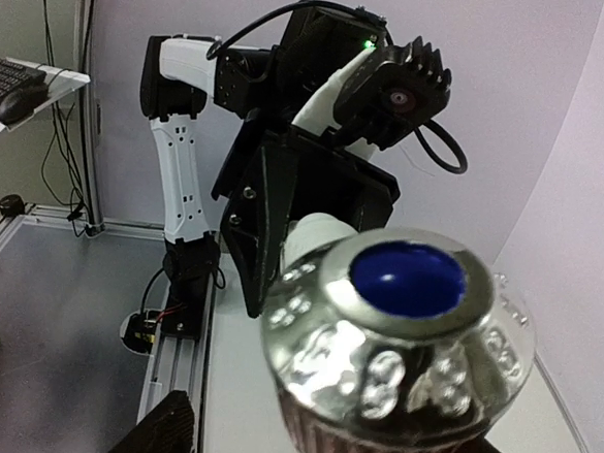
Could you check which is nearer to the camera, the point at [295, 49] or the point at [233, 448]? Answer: The point at [295, 49]
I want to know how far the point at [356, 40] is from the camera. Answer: 0.206 m
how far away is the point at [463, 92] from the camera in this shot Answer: 0.658 m
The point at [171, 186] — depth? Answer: 0.502 m
